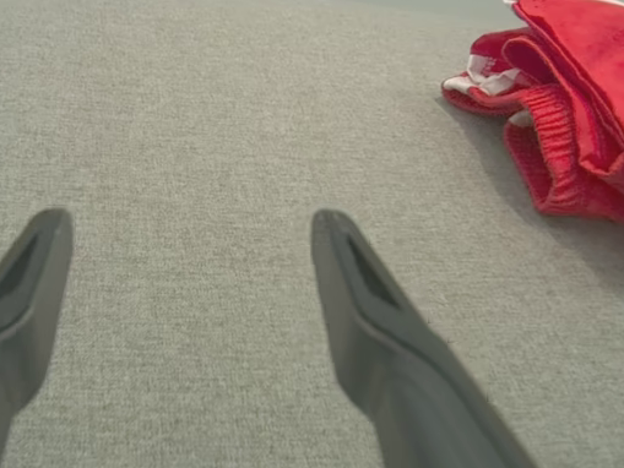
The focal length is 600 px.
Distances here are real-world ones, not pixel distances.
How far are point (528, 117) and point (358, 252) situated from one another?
0.852 ft

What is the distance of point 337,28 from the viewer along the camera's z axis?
0.41 meters

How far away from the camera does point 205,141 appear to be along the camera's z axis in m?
0.27

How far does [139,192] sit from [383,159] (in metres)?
0.12

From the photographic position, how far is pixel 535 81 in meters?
0.31

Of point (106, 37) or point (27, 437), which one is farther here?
point (106, 37)

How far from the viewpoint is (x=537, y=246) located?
28.2cm

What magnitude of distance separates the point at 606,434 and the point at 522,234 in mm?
90

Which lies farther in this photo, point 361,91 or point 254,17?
point 254,17

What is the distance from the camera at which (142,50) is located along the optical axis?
1.042ft

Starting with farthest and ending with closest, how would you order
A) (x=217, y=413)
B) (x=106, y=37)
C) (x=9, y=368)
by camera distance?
1. (x=106, y=37)
2. (x=217, y=413)
3. (x=9, y=368)

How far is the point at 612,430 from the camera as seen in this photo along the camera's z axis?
22.8 cm

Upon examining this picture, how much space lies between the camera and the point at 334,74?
1.162ft

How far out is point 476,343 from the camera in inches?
9.21

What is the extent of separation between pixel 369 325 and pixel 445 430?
0.060 feet

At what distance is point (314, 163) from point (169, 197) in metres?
0.07

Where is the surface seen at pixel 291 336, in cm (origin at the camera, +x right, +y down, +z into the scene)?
(-0.7, 3.5, 20.9)

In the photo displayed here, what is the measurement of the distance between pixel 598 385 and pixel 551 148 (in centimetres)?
10.4

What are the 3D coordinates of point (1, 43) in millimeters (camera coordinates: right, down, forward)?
(-162, -101, 285)

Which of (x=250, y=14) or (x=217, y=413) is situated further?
(x=250, y=14)

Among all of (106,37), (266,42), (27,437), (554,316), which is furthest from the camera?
(266,42)

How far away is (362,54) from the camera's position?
38.3 centimetres

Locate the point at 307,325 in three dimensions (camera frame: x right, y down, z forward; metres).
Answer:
(-0.002, 0.032, 0.215)
